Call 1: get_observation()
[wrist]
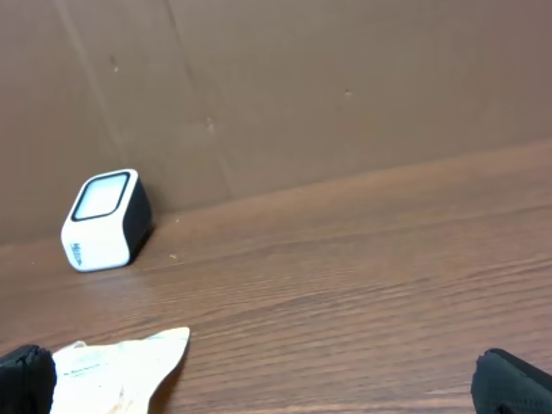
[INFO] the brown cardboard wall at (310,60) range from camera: 0.559m.
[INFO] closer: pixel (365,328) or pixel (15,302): Pixel (365,328).
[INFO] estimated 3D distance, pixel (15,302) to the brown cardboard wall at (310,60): 0.482m.
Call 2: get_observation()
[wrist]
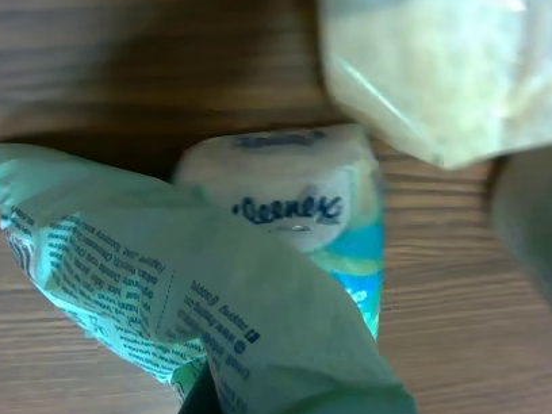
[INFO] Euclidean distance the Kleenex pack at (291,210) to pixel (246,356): 0.048m.
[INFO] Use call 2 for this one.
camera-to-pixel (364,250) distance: 0.116m.
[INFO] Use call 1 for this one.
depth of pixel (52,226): 0.721m.
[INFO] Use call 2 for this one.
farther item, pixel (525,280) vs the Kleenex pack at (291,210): Pixel (525,280).
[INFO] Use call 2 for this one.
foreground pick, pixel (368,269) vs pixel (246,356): Pixel (246,356).
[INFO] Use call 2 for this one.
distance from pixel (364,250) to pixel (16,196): 0.088m.
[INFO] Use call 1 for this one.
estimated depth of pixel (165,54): 0.575m.
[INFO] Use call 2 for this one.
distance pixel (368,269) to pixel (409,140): 0.036m.
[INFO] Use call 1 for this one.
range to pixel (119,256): 0.546m.
